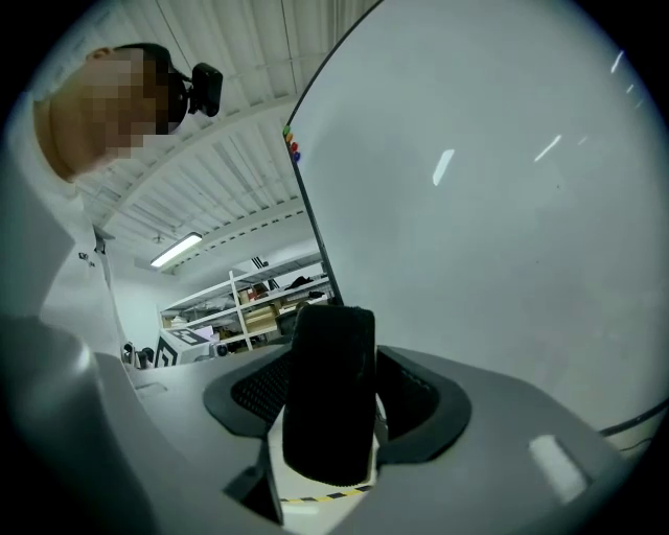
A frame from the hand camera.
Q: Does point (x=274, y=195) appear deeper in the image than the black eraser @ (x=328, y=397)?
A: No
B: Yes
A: B
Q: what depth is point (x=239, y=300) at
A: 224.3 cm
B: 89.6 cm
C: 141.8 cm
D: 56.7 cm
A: A
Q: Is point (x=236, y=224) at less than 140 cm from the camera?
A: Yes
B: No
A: B
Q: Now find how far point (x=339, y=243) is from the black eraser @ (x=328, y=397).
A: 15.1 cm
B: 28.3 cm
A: B
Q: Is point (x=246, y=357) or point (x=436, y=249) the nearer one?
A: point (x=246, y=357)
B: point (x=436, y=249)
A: A
